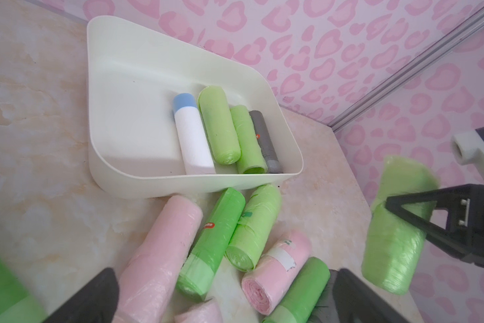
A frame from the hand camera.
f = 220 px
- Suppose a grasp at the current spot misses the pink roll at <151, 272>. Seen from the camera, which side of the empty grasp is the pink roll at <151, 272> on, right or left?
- left
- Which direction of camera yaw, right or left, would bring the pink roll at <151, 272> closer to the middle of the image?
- left
